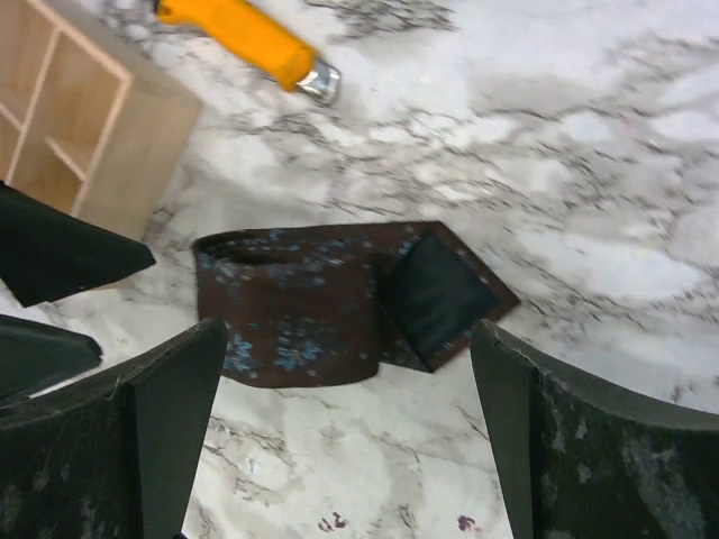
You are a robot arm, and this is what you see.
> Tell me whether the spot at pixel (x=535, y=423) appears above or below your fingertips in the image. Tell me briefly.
The spot at pixel (x=535, y=423) appears below the fingertips in the image.
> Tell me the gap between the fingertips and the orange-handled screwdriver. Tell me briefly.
Around 20.8 cm, I'd say.
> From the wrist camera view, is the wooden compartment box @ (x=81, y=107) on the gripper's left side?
yes
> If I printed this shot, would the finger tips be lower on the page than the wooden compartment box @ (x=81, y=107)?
Yes.
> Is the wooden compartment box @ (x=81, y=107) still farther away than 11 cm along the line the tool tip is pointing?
yes
